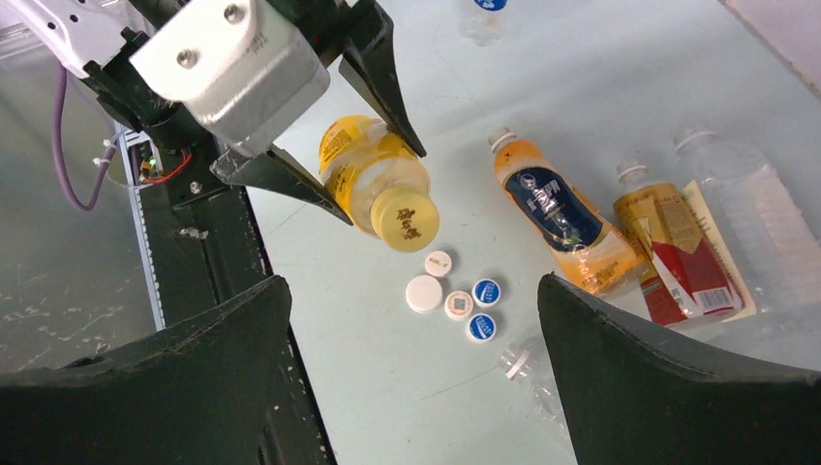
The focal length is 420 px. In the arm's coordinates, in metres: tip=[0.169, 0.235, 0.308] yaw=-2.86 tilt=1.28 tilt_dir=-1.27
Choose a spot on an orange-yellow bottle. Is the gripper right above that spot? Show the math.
Orange-yellow bottle: at (599, 262)
Where the gripper would land: (428, 363)
Offset right in the image ~ 0.168 m
Offset up in the image ~ 0.088 m
Image right, in the arm's axes = (cos(yaw), sin(yaw)) = (cos(-2.86), sin(-2.86)) = (-0.961, -0.278)
Image up, in the arm's axes = (-sin(yaw), cos(yaw)) = (0.278, -0.961)
Move = offset right * image right + offset up * image up = 0.168 * (-0.961, -0.278) + 0.088 * (0.278, -0.961) = (-0.137, -0.131) m
Goal = tip + move = (0.169, 0.235) + (-0.137, -0.131) = (0.032, 0.104) m
Distance to move = sqrt((-0.137)**2 + (-0.131)**2) = 0.190 m
Lined up (within 0.02 m)? 0.190 >= 0.02, so no
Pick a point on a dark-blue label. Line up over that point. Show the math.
Dark-blue label: at (548, 202)
Where the gripper would land: (428, 363)
Offset right in the image ~ 0.126 m
Offset up in the image ~ 0.151 m
Image right, in the arm's axes = (cos(yaw), sin(yaw)) = (cos(-2.86), sin(-2.86)) = (-0.961, -0.278)
Image up, in the arm's axes = (-sin(yaw), cos(yaw)) = (0.278, -0.961)
Move = offset right * image right + offset up * image up = 0.126 * (-0.961, -0.278) + 0.151 * (0.278, -0.961) = (-0.079, -0.180) m
Goal = tip + move = (0.169, 0.235) + (-0.079, -0.180) = (0.090, 0.055) m
Distance to move = sqrt((-0.079)**2 + (-0.180)**2) = 0.197 m
Lined up already (within 0.02 m)? 0.197 >= 0.02, so no
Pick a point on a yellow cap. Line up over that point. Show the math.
Yellow cap: at (403, 210)
Where the gripper would land: (428, 363)
Offset right in the image ~ -0.006 m
Offset up in the image ~ 0.041 m
Image right, in the arm's axes = (cos(yaw), sin(yaw)) = (cos(-2.86), sin(-2.86)) = (-0.961, -0.278)
Image up, in the arm's axes = (-sin(yaw), cos(yaw)) = (0.278, -0.961)
Move = offset right * image right + offset up * image up = -0.006 * (-0.961, -0.278) + 0.041 * (0.278, -0.961) = (0.017, -0.038) m
Goal = tip + move = (0.169, 0.235) + (0.017, -0.038) = (0.186, 0.197) m
Distance to move = sqrt(0.017**2 + (-0.038)**2) = 0.042 m
Lined up already (within 0.02 m)? 0.042 >= 0.02, so no
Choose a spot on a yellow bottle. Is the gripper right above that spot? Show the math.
Yellow bottle: at (375, 178)
Where the gripper would land: (428, 363)
Offset right in the image ~ -0.022 m
Offset up in the image ~ 0.071 m
Image right, in the arm's axes = (cos(yaw), sin(yaw)) = (cos(-2.86), sin(-2.86)) = (-0.961, -0.278)
Image up, in the arm's axes = (-sin(yaw), cos(yaw)) = (0.278, -0.961)
Move = offset right * image right + offset up * image up = -0.022 * (-0.961, -0.278) + 0.071 * (0.278, -0.961) = (0.041, -0.062) m
Goal = tip + move = (0.169, 0.235) + (0.041, -0.062) = (0.210, 0.173) m
Distance to move = sqrt(0.041**2 + (-0.062)**2) = 0.074 m
Lined up (within 0.02 m)? 0.074 >= 0.02, so no
